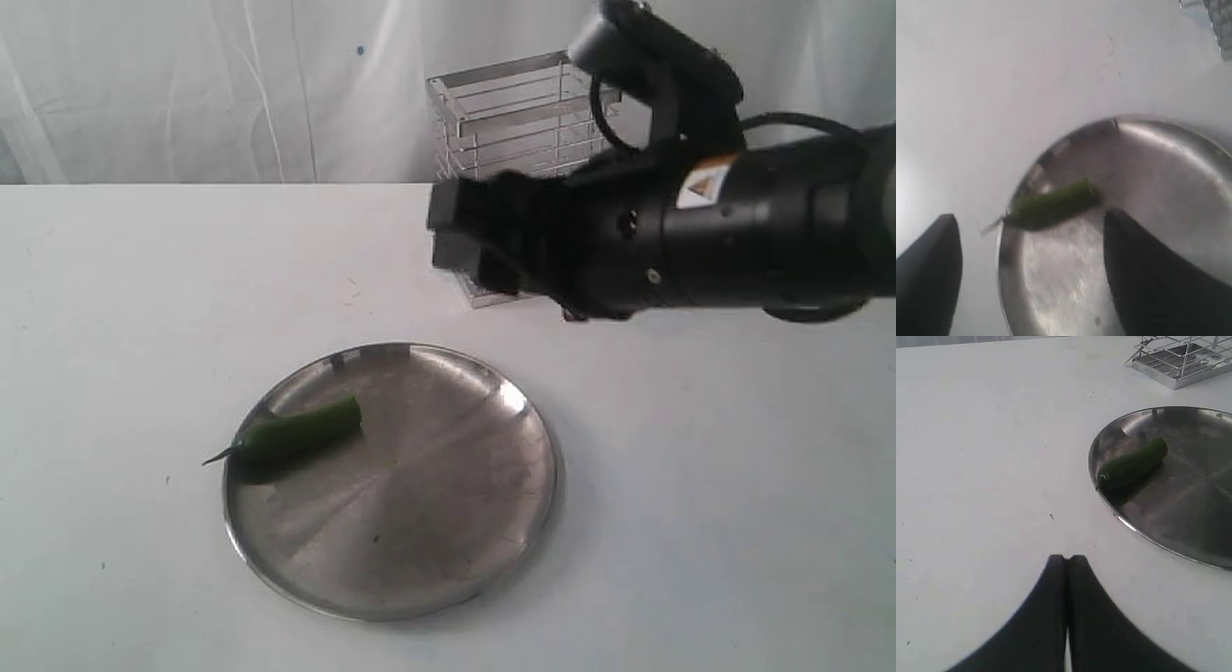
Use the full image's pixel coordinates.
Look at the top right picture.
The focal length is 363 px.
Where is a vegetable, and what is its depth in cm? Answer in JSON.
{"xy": [1053, 204], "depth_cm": 38.2}
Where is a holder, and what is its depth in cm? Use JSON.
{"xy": [1230, 21], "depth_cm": 38.1}
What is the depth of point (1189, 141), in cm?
34.2
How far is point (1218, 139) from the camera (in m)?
0.34
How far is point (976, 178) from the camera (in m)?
0.49
